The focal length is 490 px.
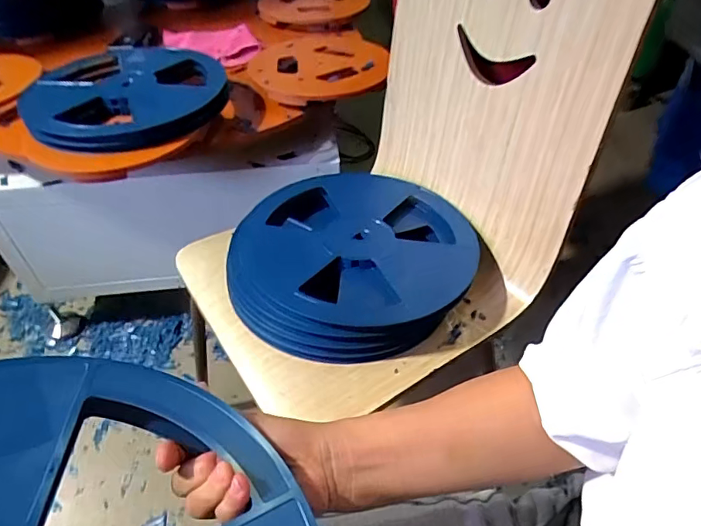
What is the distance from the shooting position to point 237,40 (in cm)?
97.4

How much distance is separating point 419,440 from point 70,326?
3.358ft

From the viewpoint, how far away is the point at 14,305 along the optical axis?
116.4 centimetres

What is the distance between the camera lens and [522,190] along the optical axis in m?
0.642

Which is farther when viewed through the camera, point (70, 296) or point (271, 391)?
point (70, 296)

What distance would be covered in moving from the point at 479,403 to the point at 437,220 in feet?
1.276

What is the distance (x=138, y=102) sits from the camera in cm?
76.3

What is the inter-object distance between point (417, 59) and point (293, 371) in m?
0.483

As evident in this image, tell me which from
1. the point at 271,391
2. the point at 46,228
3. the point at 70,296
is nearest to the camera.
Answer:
the point at 271,391

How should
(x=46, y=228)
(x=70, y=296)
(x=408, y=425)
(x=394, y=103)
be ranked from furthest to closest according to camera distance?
1. (x=70, y=296)
2. (x=46, y=228)
3. (x=394, y=103)
4. (x=408, y=425)

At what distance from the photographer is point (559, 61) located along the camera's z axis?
0.542 meters

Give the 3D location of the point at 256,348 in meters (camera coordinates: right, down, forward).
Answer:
(-0.116, 0.106, 0.608)

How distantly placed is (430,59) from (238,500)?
63.2cm

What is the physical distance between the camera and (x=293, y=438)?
1.122ft

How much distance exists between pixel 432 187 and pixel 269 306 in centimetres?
33.6

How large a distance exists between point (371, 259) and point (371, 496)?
0.352 metres

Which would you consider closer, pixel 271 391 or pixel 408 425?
pixel 408 425

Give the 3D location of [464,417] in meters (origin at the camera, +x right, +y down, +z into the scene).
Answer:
(0.085, 0.115, 0.366)

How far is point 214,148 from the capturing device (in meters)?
0.819

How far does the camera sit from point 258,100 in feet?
2.877

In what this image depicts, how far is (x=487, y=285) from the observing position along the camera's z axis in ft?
2.272

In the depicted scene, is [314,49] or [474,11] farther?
[314,49]

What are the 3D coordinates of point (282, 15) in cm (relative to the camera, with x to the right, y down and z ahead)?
(-14.8, -53.9, 106.9)
